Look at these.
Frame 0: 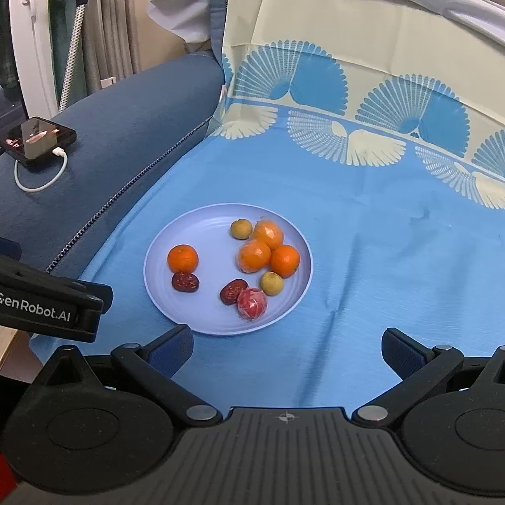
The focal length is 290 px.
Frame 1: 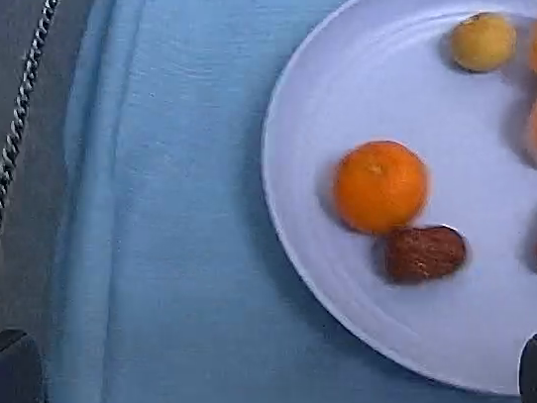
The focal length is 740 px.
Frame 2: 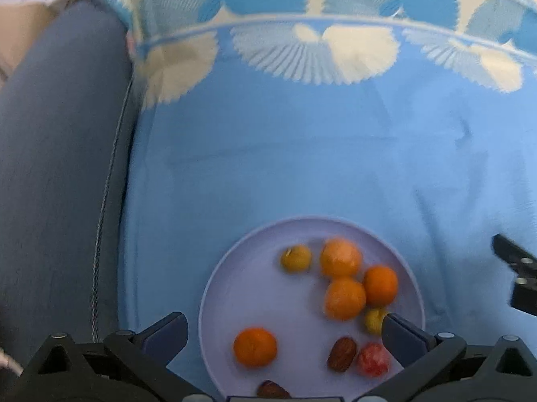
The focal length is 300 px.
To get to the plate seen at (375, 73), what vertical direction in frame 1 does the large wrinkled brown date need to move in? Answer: up
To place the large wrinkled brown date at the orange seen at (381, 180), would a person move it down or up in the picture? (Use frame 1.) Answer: up
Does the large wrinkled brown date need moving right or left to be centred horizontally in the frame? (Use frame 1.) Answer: left
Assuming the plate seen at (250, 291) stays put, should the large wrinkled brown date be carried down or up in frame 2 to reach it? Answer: up
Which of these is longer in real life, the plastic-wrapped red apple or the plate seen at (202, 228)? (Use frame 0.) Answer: plate
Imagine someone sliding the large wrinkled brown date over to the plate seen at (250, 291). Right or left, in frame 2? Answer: left
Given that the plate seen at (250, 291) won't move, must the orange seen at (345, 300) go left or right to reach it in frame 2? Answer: left
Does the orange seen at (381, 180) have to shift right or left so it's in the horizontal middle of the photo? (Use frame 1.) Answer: left
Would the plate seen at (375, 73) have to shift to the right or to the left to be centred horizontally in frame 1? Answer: left
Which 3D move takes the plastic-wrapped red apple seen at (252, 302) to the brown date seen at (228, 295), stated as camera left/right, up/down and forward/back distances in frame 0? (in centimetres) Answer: left by 2.7, up by 0.5, forward by 1.4
